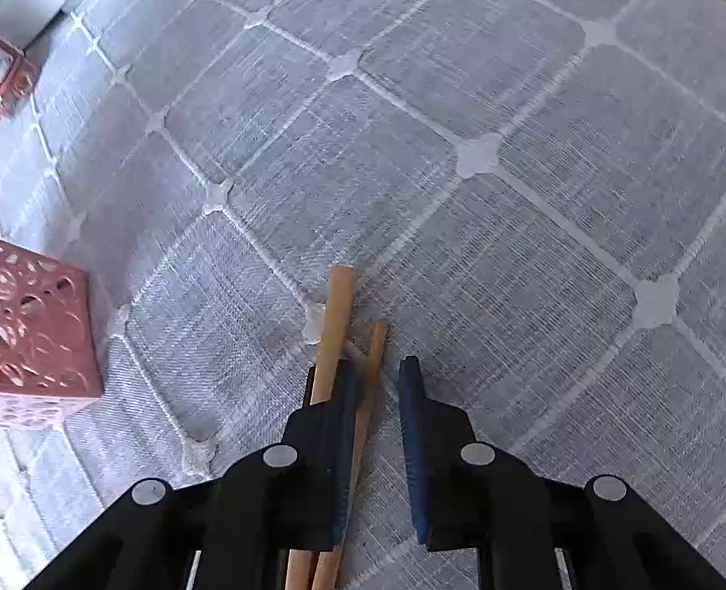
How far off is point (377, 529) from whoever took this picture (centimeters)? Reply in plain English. From the lens, point (377, 529) is about 11.7 centimeters away.
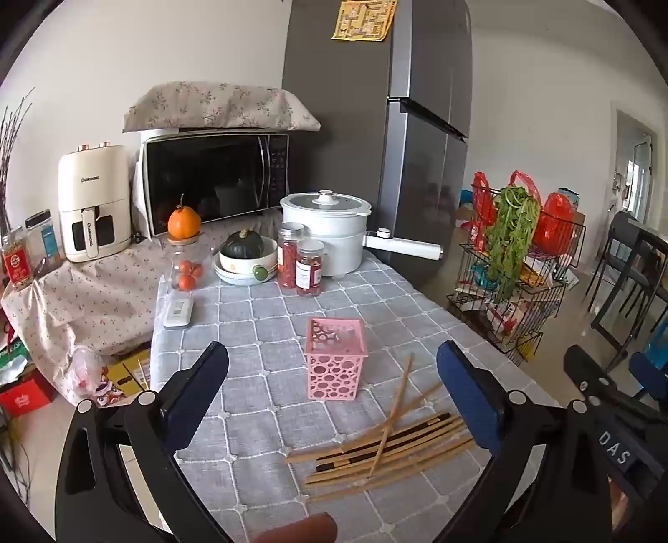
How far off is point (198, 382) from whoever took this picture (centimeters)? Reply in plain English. From the lens, point (198, 382) is about 7.3 centimeters away.
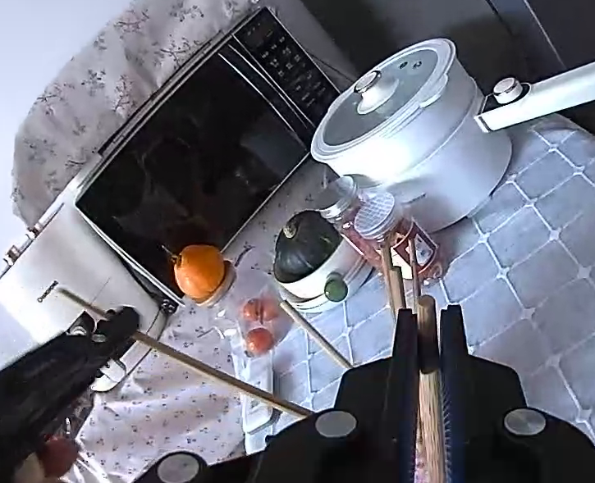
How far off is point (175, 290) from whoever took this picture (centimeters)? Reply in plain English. From the lens, point (175, 290) is about 82.9 centimeters away.
